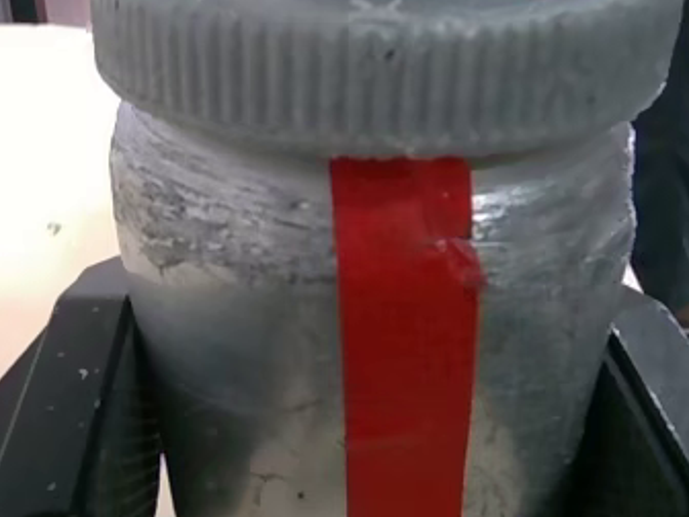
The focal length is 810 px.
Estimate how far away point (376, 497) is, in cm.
6.6
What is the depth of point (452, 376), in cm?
6.1
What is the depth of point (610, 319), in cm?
6.7
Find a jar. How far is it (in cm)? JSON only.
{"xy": [374, 405], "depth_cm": 6.2}
